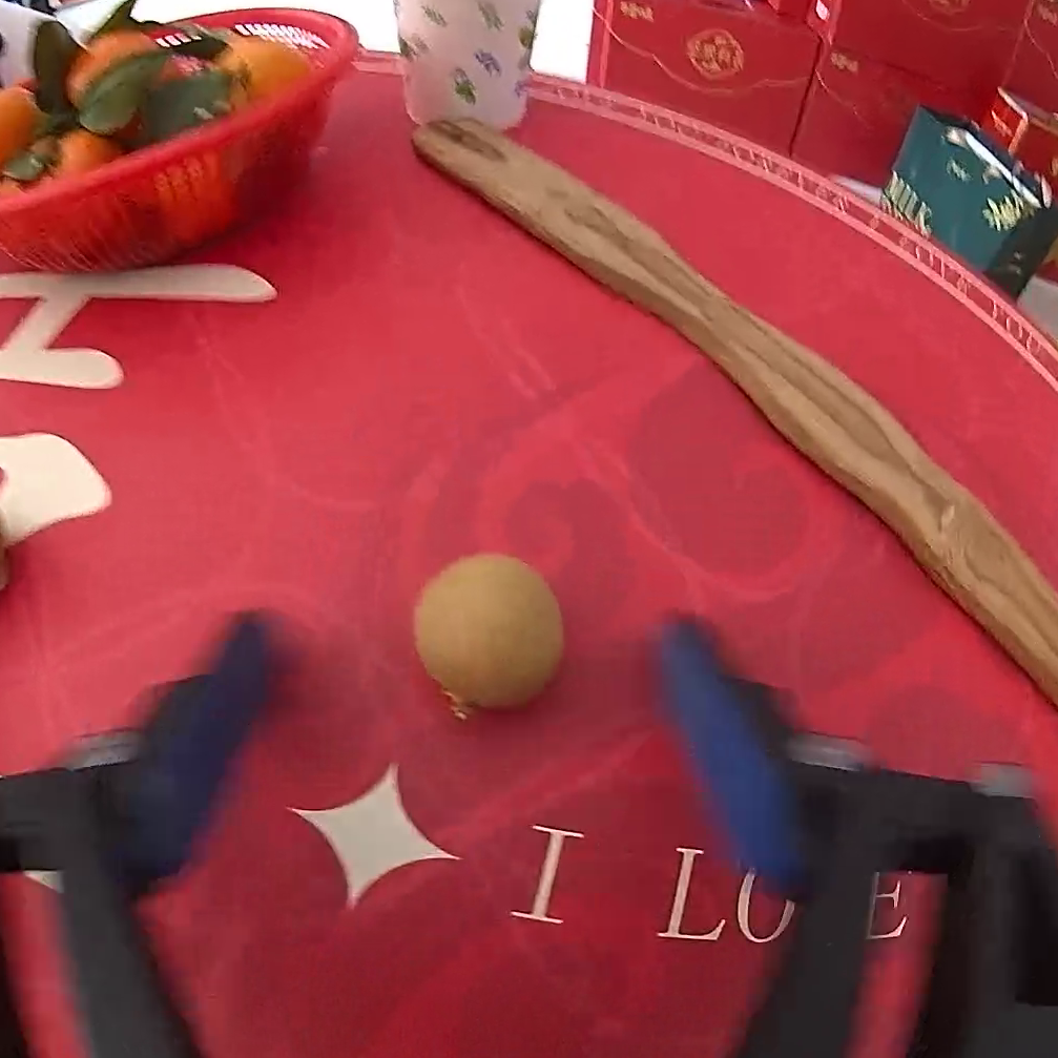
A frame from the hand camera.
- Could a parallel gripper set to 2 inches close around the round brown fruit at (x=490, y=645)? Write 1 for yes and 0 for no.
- 1
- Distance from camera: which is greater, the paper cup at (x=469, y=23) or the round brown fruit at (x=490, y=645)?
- The paper cup is deeper.
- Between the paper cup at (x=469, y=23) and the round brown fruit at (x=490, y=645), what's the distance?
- Just about 0.213 metres.
